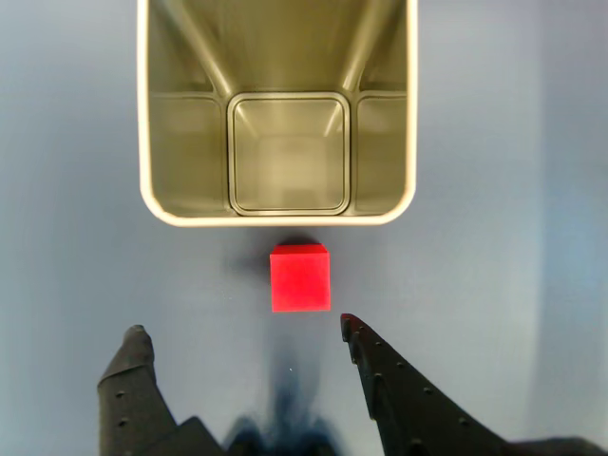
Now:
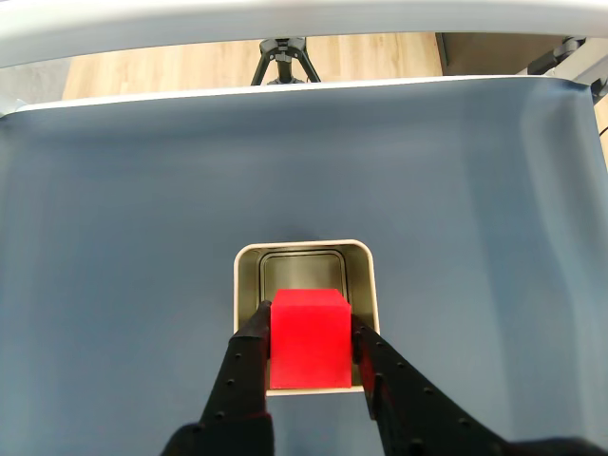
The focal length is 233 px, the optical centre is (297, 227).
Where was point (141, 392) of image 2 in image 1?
[65, 291]
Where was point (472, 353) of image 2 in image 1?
[491, 253]
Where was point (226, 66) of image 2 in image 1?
out of view
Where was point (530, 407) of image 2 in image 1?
[547, 316]
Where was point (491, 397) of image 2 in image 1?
[504, 303]
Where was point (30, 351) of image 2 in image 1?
out of view
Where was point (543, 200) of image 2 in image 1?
out of view
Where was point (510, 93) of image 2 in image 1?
out of view
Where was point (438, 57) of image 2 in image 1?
out of view
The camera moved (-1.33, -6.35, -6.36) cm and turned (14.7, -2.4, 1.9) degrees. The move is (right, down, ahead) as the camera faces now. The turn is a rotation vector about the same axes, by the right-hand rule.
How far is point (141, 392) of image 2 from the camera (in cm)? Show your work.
Same point in image 1: (65, 291)
Lens distortion: small
Corrected for the turn = (65, 291) rotated by (-14.7, 2.4, -1.9) degrees = (62, 366)
Parallax in x = 62 - 141 = -79 px
Pixels from centre = 62 - 297 = -235 px
Depth = (focal length * move right - pixels from centre * move ahead) / parallax = (233 * (-1.33) - (-235) * (-6.36)) / (-79) = (-309.89 - 1494.6) / (-79) = -1804.49 / (-79) = 22.8 cm
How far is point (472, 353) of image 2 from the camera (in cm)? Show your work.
Same point in image 1: (491, 253)
Lens distortion: small
Corrected for the turn = (491, 253) rotated by (-14.7, 2.4, -1.9) degrees = (523, 312)
Parallax in x = 523 - 472 = 51 px
Pixels from centre = 523 - 297 = 226 px
Depth = (focal length * move right - pixels from centre * move ahead) / parallax = (233 * (-1.33) - 226 * (-6.36)) / 51 = (-309.89 - (-1437.36)) / 51 = 1127.47 / 51 = 22.1 cm
